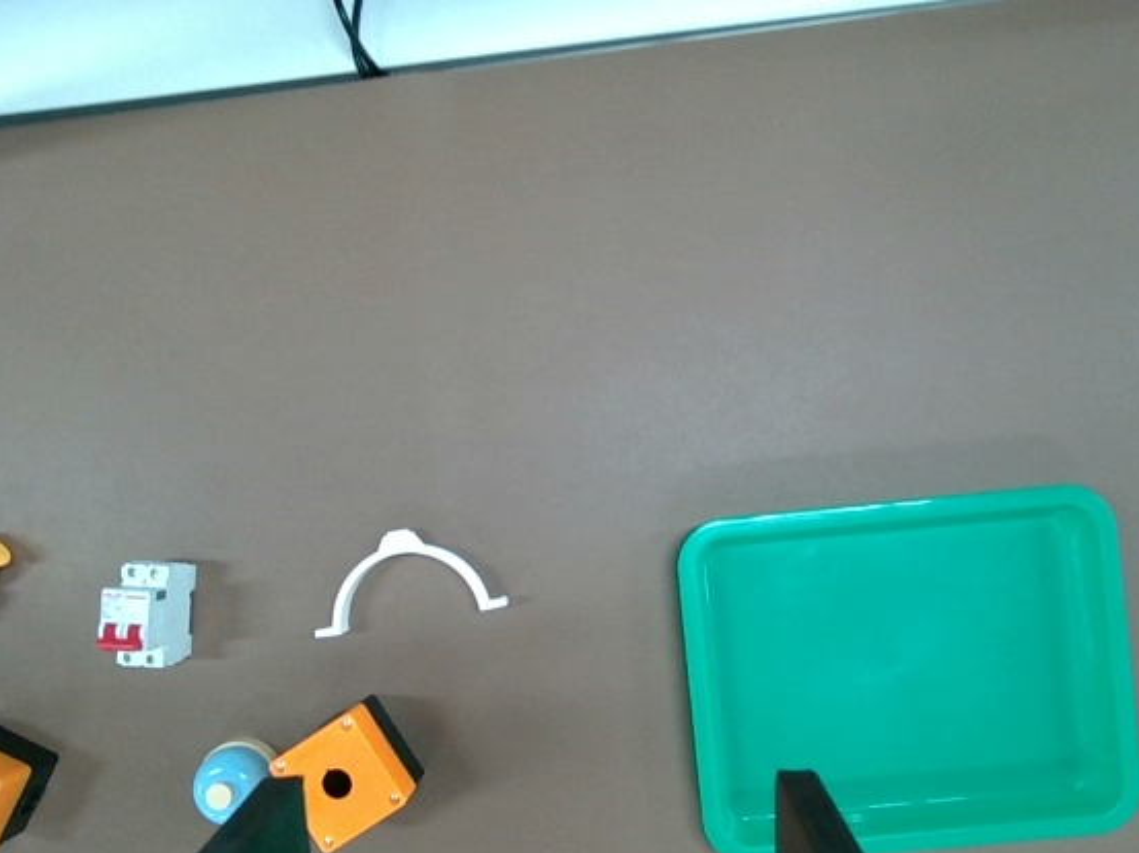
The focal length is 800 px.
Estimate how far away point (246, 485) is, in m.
0.637
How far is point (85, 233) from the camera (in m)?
0.642
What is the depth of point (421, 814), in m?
0.632
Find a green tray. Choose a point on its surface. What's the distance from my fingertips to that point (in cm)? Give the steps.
Where the fingertips would meet: at (541, 788), depth ≈ 16.4 cm
Green tray: at (925, 650), depth ≈ 62.3 cm
Forward = object depth − fingertip depth = 62.3 − 16.4 = 45.9 cm
Right of the fingertips ≈ 27.1 cm
Down from the fingertips ≈ 6.0 cm
Straight-line distance = √(forward² + right² + down²) = √(45.9² + 27.1² + 6.0²) = 53.6 cm
